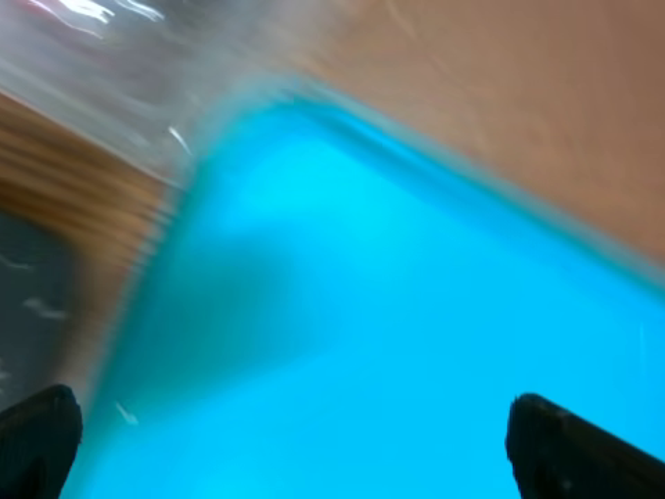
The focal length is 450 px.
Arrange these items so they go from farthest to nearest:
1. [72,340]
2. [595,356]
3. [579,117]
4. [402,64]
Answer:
[595,356] → [579,117] → [402,64] → [72,340]

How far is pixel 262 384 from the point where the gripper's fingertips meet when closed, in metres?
0.141

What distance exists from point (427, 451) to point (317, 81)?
21.1 cm

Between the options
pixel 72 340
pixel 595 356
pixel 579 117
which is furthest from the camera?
pixel 595 356

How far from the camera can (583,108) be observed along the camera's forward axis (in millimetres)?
264

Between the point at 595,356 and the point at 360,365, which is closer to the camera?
the point at 360,365

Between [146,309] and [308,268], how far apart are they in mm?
81

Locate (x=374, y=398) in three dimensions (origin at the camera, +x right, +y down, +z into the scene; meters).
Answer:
(0.023, 0.081, 0.248)

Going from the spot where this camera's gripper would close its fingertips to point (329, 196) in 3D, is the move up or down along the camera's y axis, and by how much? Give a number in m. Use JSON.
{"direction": "up", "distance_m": 0.061}

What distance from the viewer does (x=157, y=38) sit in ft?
0.629

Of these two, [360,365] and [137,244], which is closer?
[137,244]

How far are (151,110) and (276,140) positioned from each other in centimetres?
5.8

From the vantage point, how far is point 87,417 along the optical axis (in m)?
0.204

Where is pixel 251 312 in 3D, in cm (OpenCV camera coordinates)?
(-4.1, 3.1, 22.1)

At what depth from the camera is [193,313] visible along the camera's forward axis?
0.213m

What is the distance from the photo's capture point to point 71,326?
201 mm

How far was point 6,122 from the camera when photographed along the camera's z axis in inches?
7.19

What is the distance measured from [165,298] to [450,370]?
0.161 metres

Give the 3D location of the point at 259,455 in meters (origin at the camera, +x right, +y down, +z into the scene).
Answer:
(-0.038, 0.108, 0.233)

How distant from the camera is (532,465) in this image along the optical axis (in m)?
0.089

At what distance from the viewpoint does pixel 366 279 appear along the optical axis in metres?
0.237

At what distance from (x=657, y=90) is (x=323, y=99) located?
0.664 ft

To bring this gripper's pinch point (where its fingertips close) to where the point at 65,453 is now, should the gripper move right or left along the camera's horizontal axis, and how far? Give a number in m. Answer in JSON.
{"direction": "left", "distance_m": 0.045}

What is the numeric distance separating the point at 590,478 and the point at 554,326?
0.222 meters

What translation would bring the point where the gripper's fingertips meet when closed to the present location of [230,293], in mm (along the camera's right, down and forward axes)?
(-41, -13, 123)

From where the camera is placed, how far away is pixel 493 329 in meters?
0.264
